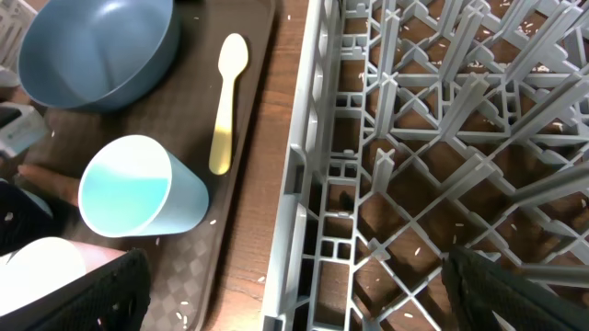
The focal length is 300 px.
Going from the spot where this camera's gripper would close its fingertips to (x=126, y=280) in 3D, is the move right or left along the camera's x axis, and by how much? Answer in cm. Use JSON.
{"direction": "left", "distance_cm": 4.6}

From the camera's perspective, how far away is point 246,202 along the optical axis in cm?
28.2

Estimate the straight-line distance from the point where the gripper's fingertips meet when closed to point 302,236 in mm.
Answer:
104

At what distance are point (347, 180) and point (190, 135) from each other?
0.567 feet

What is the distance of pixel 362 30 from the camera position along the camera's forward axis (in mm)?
307

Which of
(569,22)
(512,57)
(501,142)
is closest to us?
(569,22)

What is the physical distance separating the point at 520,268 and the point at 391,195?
100 millimetres

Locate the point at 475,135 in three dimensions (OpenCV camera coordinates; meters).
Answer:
(0.152, -0.023, 0.245)

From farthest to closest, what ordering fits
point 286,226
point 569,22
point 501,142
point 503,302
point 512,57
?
point 512,57 > point 501,142 > point 569,22 > point 286,226 > point 503,302

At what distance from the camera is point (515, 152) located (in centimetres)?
24.0

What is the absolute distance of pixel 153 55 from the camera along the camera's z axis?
0.982ft

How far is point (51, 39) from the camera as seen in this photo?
1.208 feet

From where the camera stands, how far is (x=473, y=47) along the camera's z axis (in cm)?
26.7

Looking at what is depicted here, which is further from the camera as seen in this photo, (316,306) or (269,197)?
(269,197)

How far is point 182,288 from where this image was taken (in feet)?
0.878

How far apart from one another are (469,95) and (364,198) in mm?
108

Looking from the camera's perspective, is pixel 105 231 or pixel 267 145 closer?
pixel 105 231

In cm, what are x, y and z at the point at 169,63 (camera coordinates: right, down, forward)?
(-13.7, -11.3, 33.4)

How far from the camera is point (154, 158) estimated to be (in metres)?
0.242

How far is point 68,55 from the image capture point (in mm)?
377

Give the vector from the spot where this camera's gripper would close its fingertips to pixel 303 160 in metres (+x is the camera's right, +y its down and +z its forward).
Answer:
(0.008, -0.037, 0.102)

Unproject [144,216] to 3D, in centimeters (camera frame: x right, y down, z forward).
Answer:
(-12.7, 4.6, 25.7)

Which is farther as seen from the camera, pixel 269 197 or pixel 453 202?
pixel 269 197

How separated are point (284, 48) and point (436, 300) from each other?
0.916 feet

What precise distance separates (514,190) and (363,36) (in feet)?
0.626

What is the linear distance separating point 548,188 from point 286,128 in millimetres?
206

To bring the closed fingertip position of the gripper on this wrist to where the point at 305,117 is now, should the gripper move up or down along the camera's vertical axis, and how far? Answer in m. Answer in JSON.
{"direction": "up", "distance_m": 0.065}
